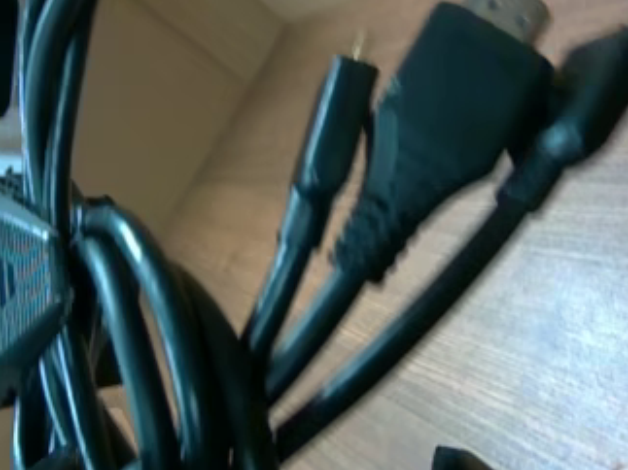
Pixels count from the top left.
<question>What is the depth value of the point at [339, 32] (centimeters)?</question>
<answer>77.4 centimeters.</answer>
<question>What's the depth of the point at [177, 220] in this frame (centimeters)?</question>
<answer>Depth: 88.5 centimeters.</answer>
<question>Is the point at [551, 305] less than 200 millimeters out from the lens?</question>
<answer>No.</answer>
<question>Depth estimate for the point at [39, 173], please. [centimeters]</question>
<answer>Roughly 11.6 centimeters.</answer>
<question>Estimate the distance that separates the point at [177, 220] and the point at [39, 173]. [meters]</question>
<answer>Around 0.783 meters.</answer>
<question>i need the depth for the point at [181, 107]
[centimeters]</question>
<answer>Roughly 89.8 centimeters from the viewpoint.</answer>
